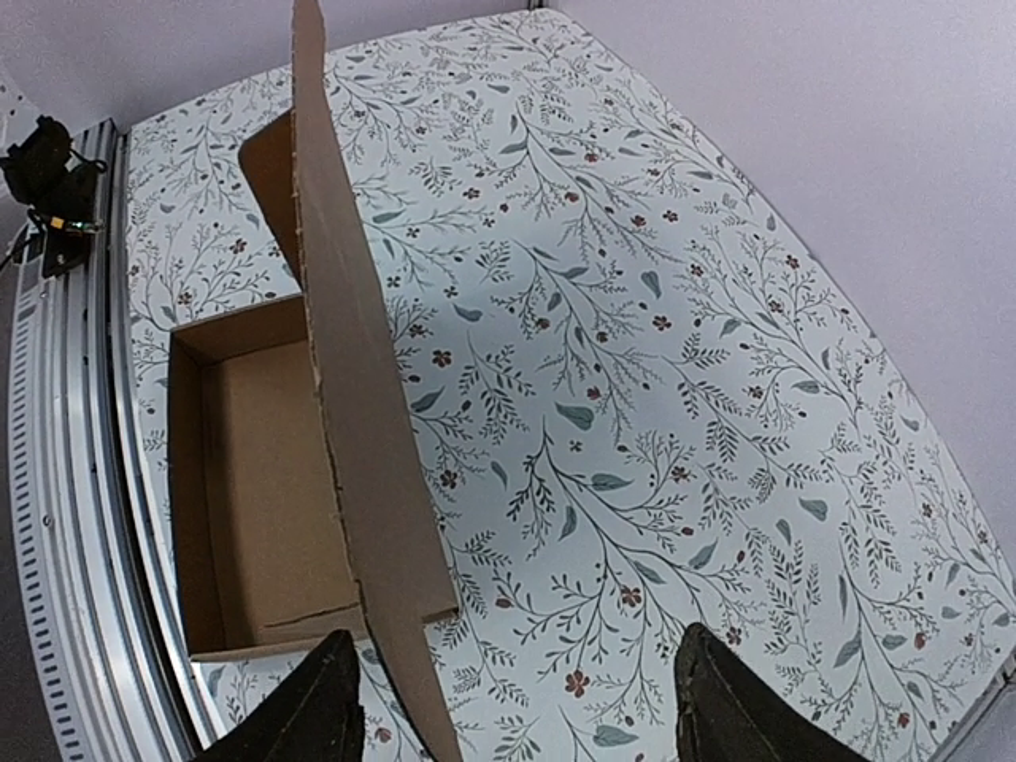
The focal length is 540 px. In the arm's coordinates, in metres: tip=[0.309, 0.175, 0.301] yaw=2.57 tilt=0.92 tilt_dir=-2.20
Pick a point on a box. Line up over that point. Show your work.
Box: at (305, 531)
Spot straight below the gripper: (487, 644)
Error right in the image ≈ -0.136 m
Error up in the image ≈ 0.079 m
Image right, in the arm's axes = (cos(yaw), sin(yaw)) = (cos(2.57), sin(2.57)) = (-0.841, 0.541)
Image up, in the arm's axes = (-sin(yaw), cos(yaw)) = (-0.541, -0.841)
Move = error right × image right + error up × image up = -0.136 × (-0.841, 0.541) + 0.079 × (-0.541, -0.841) = (0.072, -0.140) m
Target = tip + move = (0.309, 0.175) + (0.072, -0.140) = (0.381, 0.035) m
Distance to move = √(0.072² + (-0.140)²) = 0.157 m
Lined up already (within 0.02 m)? 0.157 ≥ 0.02, so no
